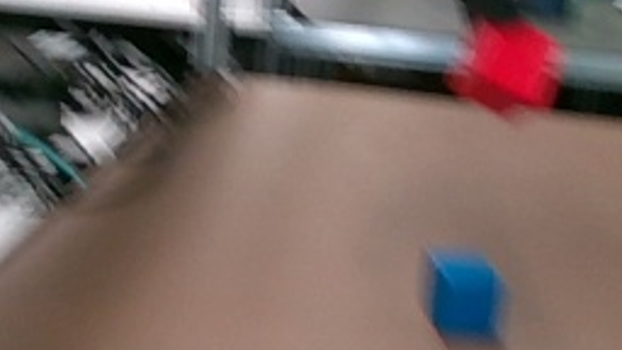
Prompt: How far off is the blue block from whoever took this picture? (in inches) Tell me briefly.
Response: I'd estimate 29.7 inches.

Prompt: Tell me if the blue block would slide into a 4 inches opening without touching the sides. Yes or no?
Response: Yes.

